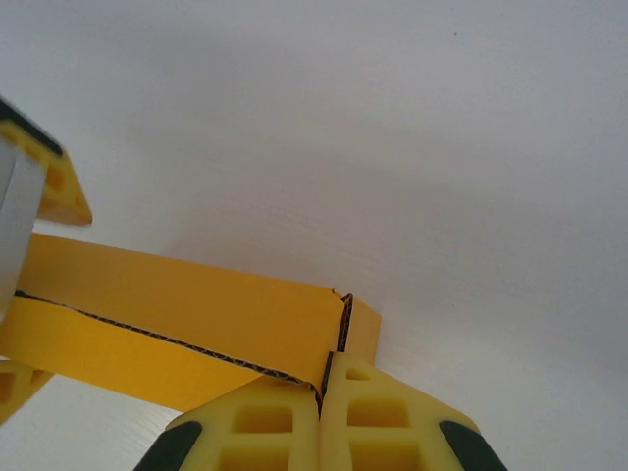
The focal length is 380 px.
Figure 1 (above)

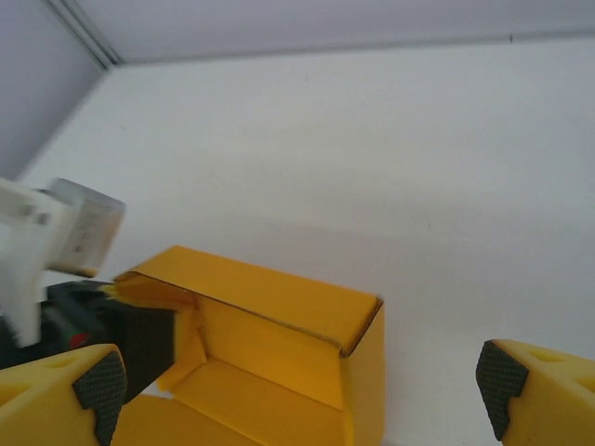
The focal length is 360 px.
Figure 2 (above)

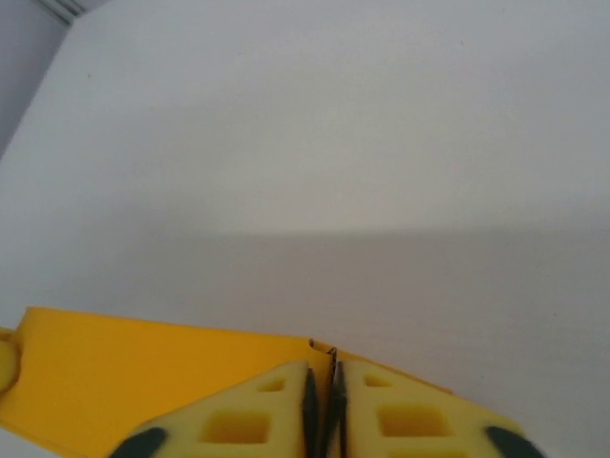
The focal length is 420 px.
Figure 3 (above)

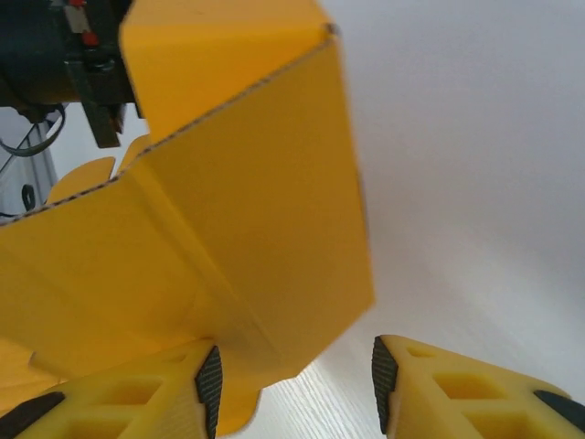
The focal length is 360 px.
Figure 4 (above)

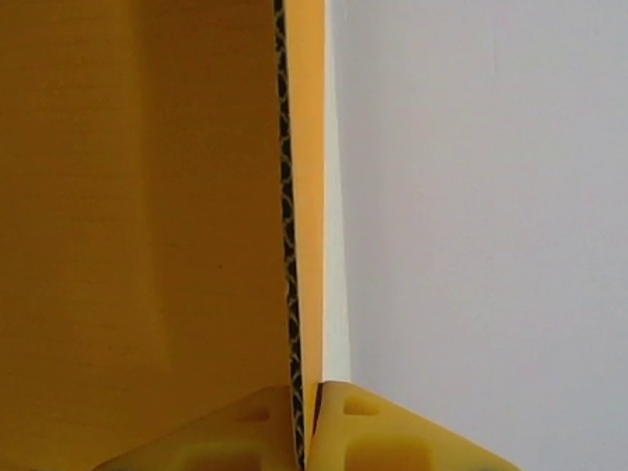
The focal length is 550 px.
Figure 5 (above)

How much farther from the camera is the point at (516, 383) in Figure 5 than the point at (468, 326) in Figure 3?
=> 30.6 cm.
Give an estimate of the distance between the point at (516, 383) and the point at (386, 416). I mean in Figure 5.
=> 44.4 cm.
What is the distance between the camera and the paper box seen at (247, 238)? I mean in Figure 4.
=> 7.9 cm.
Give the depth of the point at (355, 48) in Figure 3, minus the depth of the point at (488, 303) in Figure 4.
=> 8.5 cm.
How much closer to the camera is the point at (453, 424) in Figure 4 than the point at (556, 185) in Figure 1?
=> 14.2 cm.
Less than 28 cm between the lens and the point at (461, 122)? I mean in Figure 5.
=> No.
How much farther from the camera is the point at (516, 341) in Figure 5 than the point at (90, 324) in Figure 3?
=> 31.7 cm.
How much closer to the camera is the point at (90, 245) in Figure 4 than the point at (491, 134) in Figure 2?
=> 27.3 cm.
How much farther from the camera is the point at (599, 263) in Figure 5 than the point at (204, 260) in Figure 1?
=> 18.7 cm.
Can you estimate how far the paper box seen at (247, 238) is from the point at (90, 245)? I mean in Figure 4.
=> 3.1 cm.
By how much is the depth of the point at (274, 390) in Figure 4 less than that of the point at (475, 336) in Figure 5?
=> 23.2 cm.
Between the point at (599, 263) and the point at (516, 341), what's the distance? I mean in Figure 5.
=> 9.4 cm.
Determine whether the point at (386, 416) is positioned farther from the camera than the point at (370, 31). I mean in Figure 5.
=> No.
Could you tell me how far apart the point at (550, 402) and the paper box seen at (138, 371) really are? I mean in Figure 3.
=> 14.4 cm.
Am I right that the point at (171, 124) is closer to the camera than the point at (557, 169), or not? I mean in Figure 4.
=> Yes.
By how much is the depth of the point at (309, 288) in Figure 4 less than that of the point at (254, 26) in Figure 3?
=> 27.0 cm.
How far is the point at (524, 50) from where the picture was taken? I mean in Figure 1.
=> 21.8 cm.
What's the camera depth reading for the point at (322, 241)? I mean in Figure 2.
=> 33.6 cm.
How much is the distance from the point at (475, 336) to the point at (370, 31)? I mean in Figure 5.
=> 27.1 cm.
